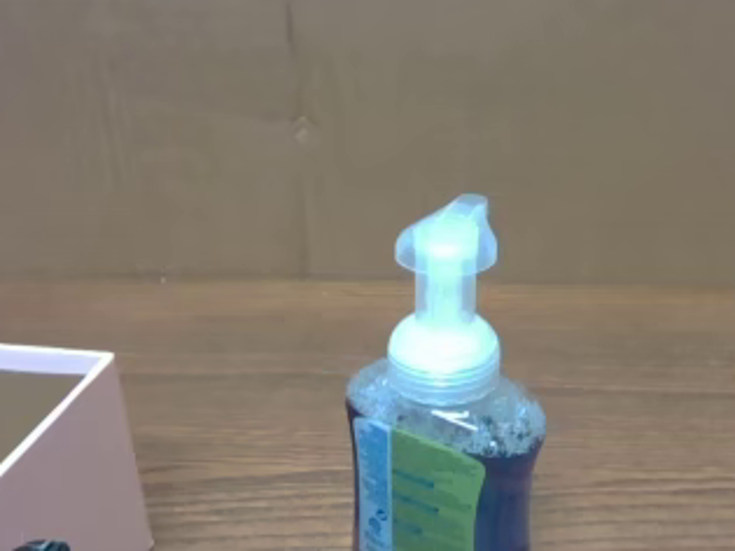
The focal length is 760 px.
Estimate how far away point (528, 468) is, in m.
0.286
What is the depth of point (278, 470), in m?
0.408
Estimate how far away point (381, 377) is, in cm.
29.5
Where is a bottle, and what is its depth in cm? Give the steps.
Location: (446, 421)
Opposite edges: (348, 414), (542, 414)
Size in the image = 542 − 348 = 194 px
Actual size ≈ 7.5 cm
Distance = focal length × actual size ÷ size in the image = 760 × 7.5 ÷ 194 = 29.4 cm
